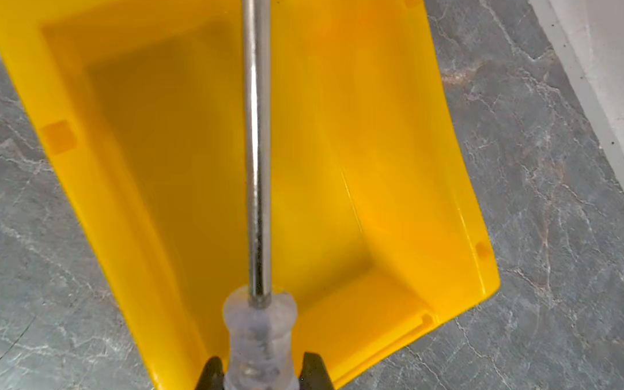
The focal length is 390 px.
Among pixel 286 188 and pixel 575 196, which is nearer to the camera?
pixel 286 188

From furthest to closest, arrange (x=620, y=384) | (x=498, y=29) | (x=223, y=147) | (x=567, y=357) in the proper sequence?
(x=620, y=384), (x=567, y=357), (x=498, y=29), (x=223, y=147)

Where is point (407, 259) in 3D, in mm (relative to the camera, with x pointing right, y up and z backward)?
(42, -27, -185)

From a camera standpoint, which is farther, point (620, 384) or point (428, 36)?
point (620, 384)

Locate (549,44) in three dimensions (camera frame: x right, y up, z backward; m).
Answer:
(0.151, 0.092, -0.265)

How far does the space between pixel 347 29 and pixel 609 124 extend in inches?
9.73

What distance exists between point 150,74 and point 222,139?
0.042 m

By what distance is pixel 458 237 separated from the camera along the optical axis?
0.151 m

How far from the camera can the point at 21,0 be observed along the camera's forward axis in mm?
82

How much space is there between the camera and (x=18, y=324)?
6.12 inches

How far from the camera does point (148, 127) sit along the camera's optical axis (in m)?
0.165

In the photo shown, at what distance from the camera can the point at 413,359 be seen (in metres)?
0.247

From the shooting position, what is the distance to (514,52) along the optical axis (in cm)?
25.4

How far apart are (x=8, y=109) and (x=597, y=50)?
0.346 meters

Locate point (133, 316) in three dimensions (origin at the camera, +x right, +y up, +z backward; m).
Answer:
(-0.050, -0.031, -0.103)

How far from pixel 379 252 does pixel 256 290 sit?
0.128 metres

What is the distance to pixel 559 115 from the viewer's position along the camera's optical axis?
277 mm

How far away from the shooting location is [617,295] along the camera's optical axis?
32.3 centimetres

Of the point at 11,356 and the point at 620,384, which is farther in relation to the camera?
the point at 620,384

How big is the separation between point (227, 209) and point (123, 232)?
8.6cm

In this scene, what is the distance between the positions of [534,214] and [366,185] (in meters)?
0.149

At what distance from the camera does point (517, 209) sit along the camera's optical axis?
0.270m

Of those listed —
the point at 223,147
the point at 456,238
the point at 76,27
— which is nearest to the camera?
the point at 76,27
